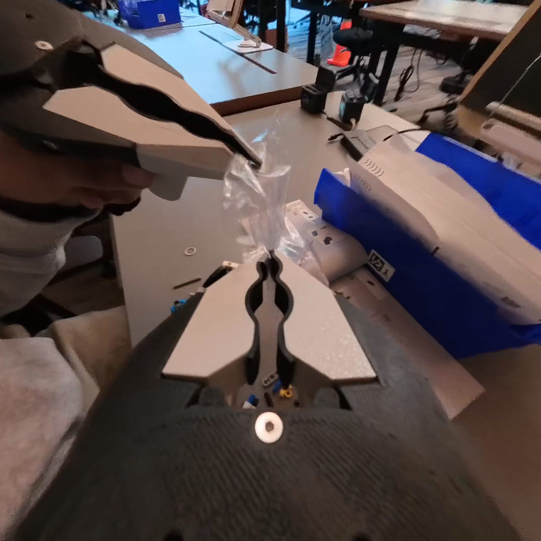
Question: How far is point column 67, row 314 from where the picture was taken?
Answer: approximately 669 mm

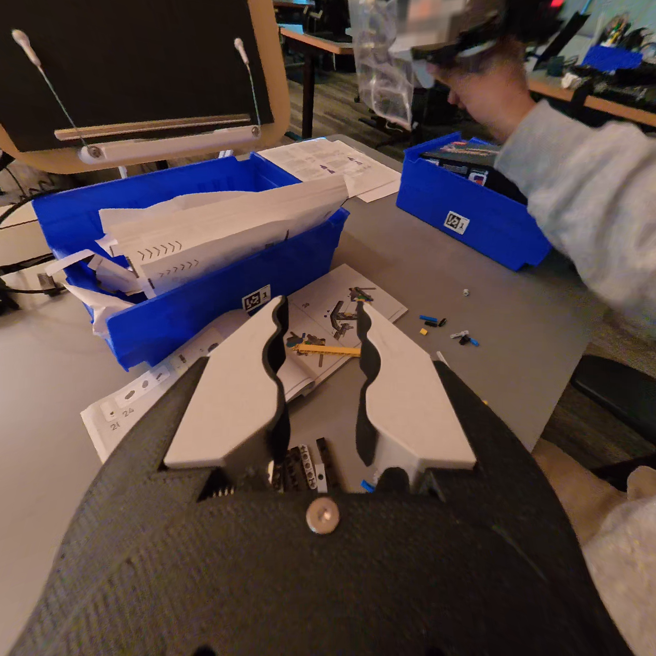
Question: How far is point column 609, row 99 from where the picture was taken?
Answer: approximately 1118 mm

